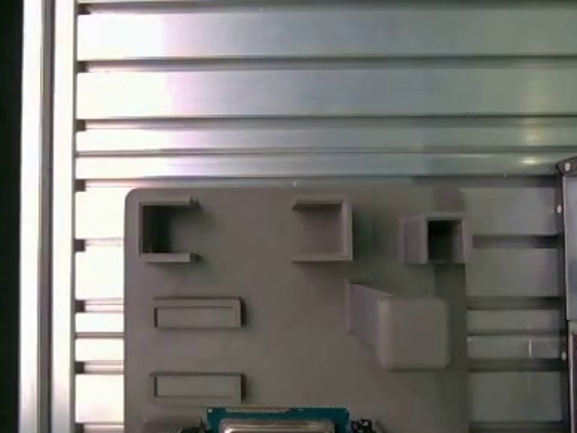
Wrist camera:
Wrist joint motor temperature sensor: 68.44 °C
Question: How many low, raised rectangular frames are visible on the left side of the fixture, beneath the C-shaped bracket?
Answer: Two frames

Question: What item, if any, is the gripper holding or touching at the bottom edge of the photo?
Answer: A chip with a metal lid

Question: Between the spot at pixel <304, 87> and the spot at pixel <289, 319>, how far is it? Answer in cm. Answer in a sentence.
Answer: The spot at pixel <289, 319> and the spot at pixel <304, 87> sit about 15.2 centimeters from each other.

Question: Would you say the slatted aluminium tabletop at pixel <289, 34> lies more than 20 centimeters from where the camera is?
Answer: yep

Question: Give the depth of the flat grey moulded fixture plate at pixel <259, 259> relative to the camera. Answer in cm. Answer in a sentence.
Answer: The flat grey moulded fixture plate at pixel <259, 259> is at a depth of 37.6 centimeters.

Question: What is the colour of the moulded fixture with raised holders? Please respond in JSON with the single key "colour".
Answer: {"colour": "grey"}

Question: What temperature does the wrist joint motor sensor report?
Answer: 68.44 °C

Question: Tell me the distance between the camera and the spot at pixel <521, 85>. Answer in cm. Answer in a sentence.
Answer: The estimated depth of the spot at pixel <521, 85> from the camera is 39.9 centimeters.

